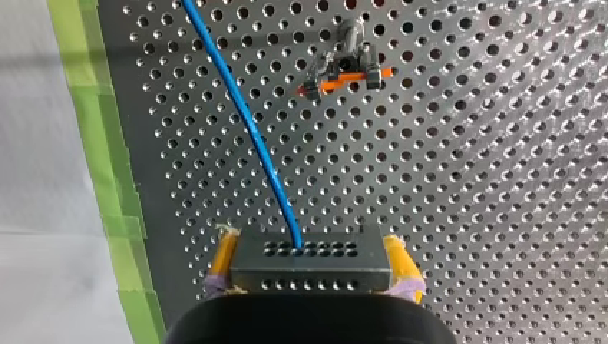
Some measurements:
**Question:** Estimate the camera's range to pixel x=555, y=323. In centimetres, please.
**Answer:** 41.5 centimetres.

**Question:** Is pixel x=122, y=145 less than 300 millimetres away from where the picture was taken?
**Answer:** No.

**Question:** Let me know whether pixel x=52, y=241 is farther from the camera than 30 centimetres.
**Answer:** Yes.

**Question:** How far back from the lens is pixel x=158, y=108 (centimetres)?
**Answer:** 36.5 centimetres.

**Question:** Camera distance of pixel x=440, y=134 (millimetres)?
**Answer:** 345 millimetres.

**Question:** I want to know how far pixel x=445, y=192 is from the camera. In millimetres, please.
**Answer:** 367 millimetres.

